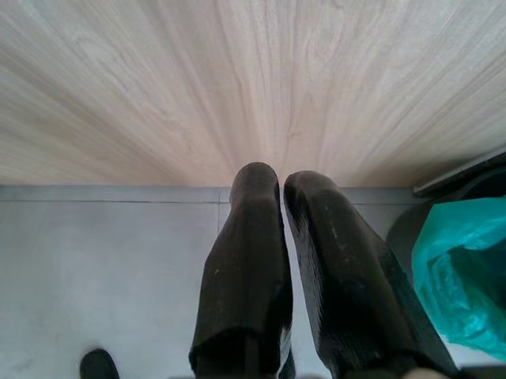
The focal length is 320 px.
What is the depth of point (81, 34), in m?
0.20
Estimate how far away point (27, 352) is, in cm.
65.8
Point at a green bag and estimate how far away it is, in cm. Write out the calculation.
Location: (452, 240)
Opposite edges: (458, 201), (458, 343)
Apparent size = 343 - 201 = 142 px
Actual size ≈ 17.9 cm
Depth = focal length × actual size / apparent size = 320 × 17.9 / 142 = 40.3 cm
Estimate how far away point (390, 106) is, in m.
0.29
